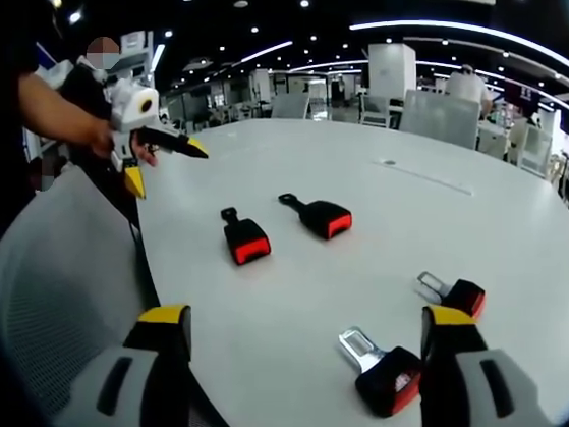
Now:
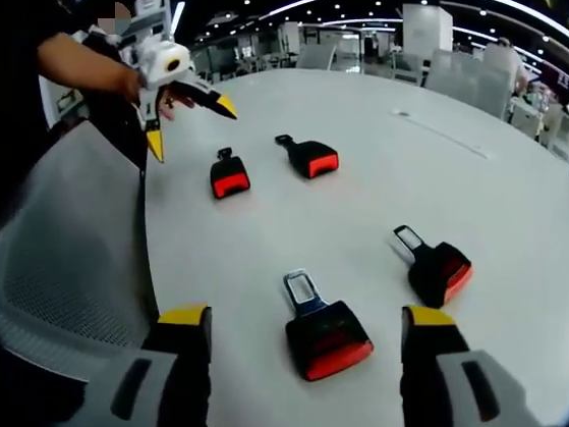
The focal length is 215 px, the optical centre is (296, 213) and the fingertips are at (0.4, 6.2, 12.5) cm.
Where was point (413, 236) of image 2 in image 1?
[434, 280]
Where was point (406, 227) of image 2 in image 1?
[427, 273]
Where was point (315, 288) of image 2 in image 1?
[371, 340]
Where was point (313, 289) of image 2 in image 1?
[369, 341]
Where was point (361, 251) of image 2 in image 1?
[394, 301]
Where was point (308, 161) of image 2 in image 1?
[327, 223]
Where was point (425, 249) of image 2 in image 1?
[446, 288]
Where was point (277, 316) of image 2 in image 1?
[341, 373]
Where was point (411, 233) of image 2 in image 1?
[432, 278]
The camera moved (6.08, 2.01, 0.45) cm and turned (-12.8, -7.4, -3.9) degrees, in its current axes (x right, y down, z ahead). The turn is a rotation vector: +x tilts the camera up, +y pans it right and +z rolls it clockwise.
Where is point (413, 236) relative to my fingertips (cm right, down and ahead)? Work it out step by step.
Same point in image 1: (434, 280)
Lens distortion: too large to triangulate
Depth: about 18.1 cm
Right of the camera: about 11.1 cm
Down from the camera: about 2.2 cm
Offset = (right, down, depth) - fingertips = (11.1, 2.2, 18.1) - (0.4, 6.2, 12.5) = (10.7, -4.0, 5.6) cm
Between the fingers? no
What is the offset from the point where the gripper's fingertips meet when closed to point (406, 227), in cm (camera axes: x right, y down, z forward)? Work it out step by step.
Same point in image 1: (427, 273)
Lens distortion: too large to triangulate
Depth: about 19.0 cm
Right of the camera: about 10.8 cm
Down from the camera: about 1.4 cm
Offset = (right, down, depth) - fingertips = (10.8, 1.4, 19.0) - (0.4, 6.2, 12.5) = (10.4, -4.8, 6.5) cm
Between the fingers? no
